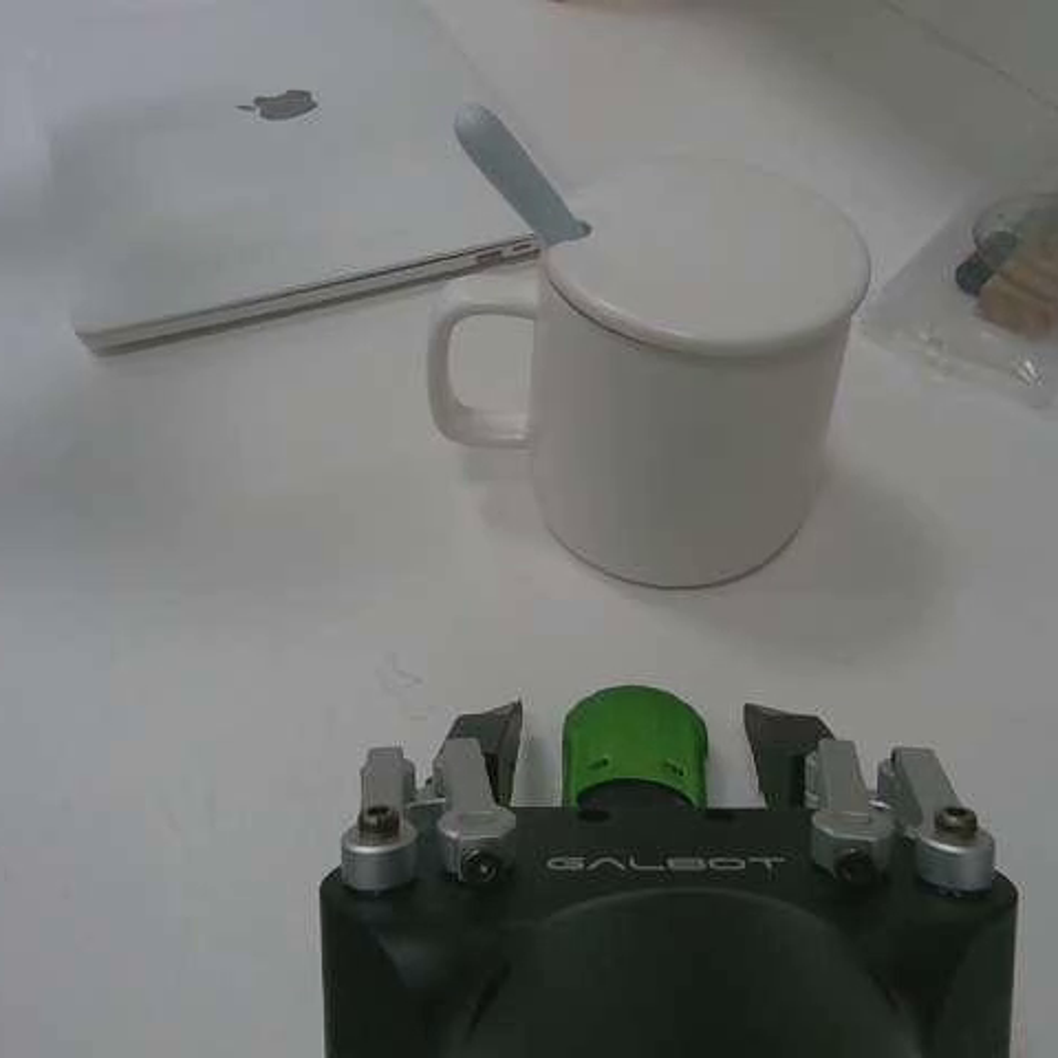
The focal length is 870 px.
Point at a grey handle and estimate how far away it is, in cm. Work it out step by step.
Position in the image: (519, 175)
Opposite edges: (463, 111), (568, 241)
Size in the image = sqrt((568 - 463)^2 + (241 - 111)^2) = 167 px
Actual size ≈ 3.9 cm
Depth = focal length * actual size / size in the image = 870 * 3.9 / 167 = 20.3 cm
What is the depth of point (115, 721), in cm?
23.3
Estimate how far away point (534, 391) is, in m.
0.25
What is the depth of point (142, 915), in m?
0.20
